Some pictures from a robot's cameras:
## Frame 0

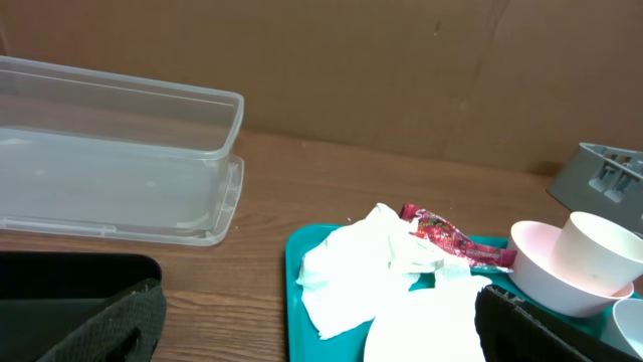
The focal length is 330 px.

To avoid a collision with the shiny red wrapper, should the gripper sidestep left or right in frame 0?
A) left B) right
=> A) left
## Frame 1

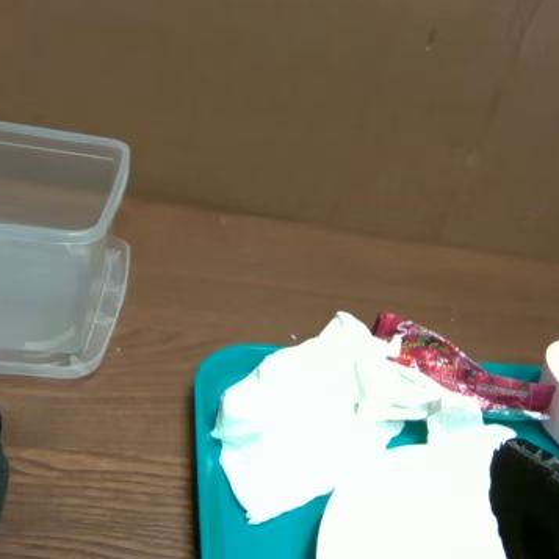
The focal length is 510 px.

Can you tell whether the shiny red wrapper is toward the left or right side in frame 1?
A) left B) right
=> B) right
